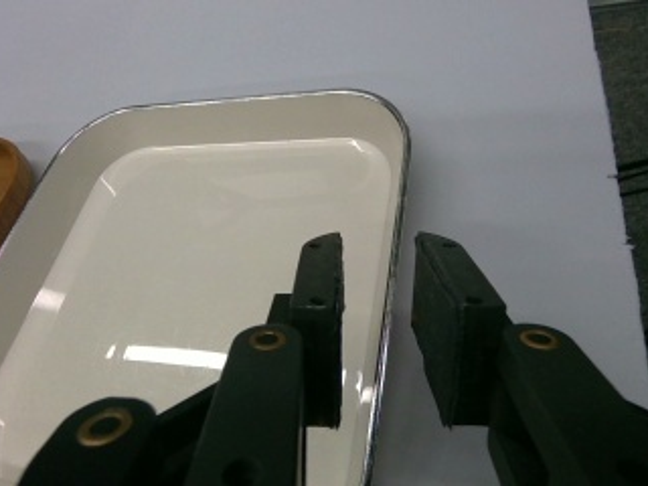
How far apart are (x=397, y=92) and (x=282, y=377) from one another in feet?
0.465

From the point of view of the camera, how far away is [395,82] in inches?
6.98

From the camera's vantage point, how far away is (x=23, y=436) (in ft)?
0.472

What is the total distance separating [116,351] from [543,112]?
16.8 cm

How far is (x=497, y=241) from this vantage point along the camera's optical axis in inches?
5.20

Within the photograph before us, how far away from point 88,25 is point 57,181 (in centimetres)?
14.9

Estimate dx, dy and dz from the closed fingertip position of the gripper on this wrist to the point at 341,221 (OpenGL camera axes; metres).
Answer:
(-0.007, 0.016, -0.039)

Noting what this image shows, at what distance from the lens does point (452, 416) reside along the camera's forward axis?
0.078 metres

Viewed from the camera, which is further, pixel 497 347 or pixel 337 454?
pixel 337 454

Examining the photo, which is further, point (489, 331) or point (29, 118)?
point (29, 118)

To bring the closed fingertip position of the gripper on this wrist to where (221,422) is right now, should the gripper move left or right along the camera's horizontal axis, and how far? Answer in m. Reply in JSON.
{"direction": "left", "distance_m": 0.026}

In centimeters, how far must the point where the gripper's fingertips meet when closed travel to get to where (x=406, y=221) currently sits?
3.9

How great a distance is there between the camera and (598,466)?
46mm

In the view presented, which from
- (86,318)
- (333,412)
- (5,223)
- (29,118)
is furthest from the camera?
(29,118)

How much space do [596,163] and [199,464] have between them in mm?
141

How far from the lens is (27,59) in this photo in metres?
0.278

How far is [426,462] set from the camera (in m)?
0.109

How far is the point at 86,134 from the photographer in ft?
0.619

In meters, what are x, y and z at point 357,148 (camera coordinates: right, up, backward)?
(0.013, 0.035, -0.163)

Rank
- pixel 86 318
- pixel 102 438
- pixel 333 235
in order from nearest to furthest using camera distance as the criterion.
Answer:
pixel 102 438, pixel 333 235, pixel 86 318

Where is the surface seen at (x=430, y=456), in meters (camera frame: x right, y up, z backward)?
(0.027, -0.054, -0.109)

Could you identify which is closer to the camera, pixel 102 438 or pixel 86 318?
pixel 102 438

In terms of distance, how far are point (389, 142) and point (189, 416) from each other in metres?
0.114

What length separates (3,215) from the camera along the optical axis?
189 millimetres

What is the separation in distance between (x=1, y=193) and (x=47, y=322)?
86 millimetres

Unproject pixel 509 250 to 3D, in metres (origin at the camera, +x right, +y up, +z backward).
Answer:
(0.056, -0.002, -0.130)

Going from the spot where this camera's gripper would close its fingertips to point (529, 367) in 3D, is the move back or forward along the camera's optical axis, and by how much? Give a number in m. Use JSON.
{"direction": "back", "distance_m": 0.050}
